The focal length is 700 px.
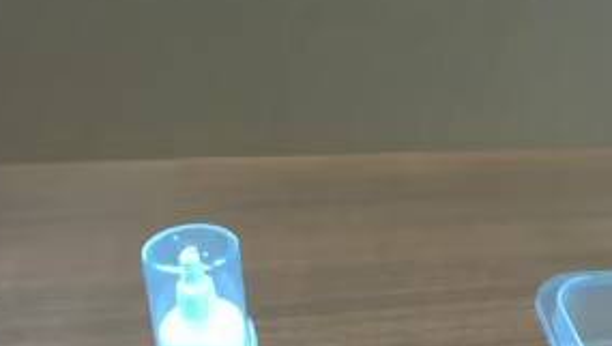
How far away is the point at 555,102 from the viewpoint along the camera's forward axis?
0.586 m

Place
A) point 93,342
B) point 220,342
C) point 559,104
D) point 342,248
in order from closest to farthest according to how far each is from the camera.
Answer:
point 220,342, point 93,342, point 342,248, point 559,104

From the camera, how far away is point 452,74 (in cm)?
57.8

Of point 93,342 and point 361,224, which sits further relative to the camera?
point 361,224

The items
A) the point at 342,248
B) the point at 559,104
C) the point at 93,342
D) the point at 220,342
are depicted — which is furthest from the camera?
the point at 559,104

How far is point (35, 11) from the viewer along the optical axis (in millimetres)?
568

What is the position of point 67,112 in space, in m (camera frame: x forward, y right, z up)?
(0.604, -0.194, 0.048)

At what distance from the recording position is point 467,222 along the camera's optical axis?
1.619 ft

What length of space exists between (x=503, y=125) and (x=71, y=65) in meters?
0.358

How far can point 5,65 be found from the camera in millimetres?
587

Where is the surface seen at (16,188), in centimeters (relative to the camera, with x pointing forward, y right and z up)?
(58.8, -23.0, -1.4)

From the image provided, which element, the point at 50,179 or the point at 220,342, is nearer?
the point at 220,342

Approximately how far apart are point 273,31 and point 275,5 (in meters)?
0.020

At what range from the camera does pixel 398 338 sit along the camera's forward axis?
0.382m

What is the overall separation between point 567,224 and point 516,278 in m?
0.083

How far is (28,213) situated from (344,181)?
0.241 meters

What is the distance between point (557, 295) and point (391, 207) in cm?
28.1

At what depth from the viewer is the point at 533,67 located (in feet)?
1.885

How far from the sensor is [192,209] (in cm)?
53.6

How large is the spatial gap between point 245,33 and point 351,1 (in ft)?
0.284

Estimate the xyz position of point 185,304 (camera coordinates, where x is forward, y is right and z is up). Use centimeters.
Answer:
(20.4, -3.4, -3.8)

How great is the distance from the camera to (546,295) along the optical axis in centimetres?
24.5

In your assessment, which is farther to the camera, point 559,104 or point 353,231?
point 559,104
